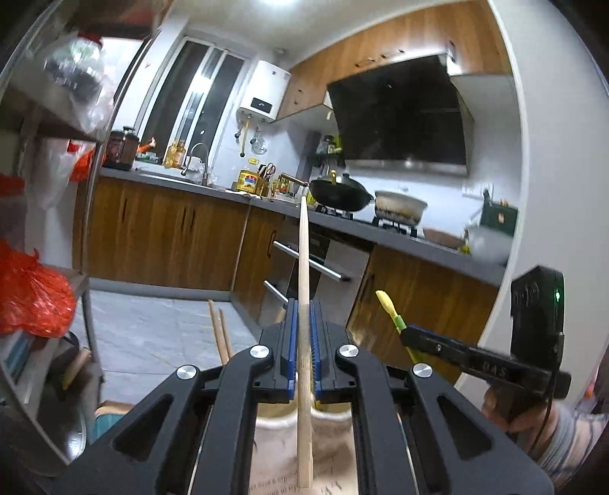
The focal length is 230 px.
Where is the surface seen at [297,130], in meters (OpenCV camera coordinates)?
(-0.039, -1.066, 1.891)

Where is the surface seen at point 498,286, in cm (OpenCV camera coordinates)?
(44.4, 8.3, 38.6)

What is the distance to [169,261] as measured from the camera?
1351mm

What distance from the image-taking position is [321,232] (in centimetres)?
93.5

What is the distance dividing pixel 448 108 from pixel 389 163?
54.7cm

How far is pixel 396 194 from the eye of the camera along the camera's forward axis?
88.3 centimetres

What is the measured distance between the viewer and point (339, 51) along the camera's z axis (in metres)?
1.24

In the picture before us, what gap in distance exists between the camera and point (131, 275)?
1220 mm

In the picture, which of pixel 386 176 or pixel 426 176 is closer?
pixel 426 176

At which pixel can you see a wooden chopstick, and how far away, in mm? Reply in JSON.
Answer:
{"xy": [303, 273], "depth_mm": 147}

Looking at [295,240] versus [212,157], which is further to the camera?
[212,157]

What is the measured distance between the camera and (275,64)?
1774 mm

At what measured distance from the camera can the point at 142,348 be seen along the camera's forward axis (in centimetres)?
86.7

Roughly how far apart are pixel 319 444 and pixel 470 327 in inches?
18.20

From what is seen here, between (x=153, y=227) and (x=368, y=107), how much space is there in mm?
1486

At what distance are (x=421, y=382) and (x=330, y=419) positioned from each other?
173mm

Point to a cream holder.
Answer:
[335, 413]

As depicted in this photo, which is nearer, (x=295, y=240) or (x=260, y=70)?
(x=295, y=240)

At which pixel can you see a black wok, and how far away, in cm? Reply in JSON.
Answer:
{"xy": [340, 192], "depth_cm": 116.2}

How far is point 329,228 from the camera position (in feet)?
2.96
